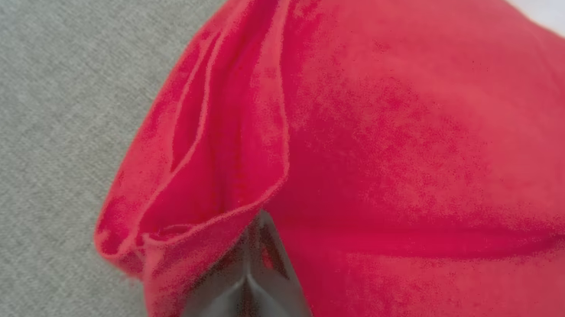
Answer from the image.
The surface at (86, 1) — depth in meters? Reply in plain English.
Approximately 0.149 metres.
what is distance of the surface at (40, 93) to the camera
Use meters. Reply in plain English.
Somewhere near 0.132 metres.
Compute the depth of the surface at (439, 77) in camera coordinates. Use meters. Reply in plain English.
0.148 metres, roughly.
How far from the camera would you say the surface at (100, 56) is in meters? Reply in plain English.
The camera is 0.139 metres from the surface at (100, 56).
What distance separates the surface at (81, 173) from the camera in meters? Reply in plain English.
0.121 metres.
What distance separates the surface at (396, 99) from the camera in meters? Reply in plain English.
That's 0.141 metres.
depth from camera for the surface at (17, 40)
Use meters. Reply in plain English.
The surface at (17, 40) sits about 0.140 metres away.
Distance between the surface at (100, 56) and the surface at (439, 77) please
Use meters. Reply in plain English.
I get 0.126 metres.
